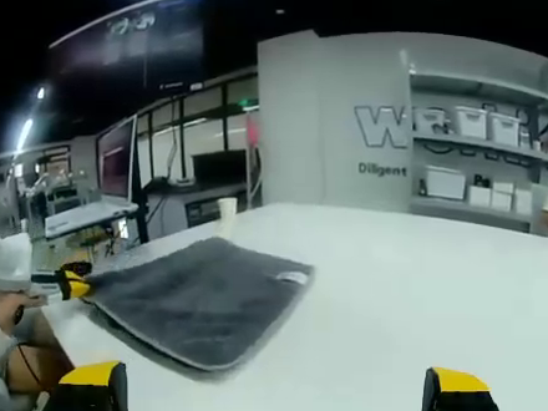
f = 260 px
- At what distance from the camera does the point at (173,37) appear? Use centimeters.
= 58.0
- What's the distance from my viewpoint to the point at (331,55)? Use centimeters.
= 267.4
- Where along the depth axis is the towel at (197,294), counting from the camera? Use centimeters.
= 39.1
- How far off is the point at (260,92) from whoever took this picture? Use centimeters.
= 300.9
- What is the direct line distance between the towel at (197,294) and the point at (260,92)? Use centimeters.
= 303.0
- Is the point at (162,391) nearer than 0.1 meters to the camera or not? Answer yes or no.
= no
